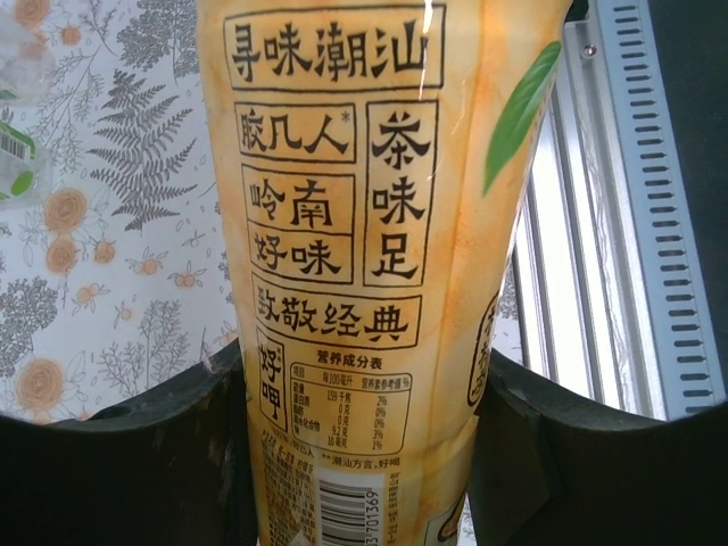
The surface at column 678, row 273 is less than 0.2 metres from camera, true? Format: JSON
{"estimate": false}
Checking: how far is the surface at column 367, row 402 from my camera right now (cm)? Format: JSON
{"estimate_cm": 8}
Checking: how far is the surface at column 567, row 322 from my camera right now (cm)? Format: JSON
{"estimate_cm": 32}
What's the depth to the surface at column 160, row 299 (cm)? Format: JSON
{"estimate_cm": 36}
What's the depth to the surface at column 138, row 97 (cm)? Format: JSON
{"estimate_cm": 40}
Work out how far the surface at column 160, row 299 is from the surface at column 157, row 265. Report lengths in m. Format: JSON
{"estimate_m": 0.03}
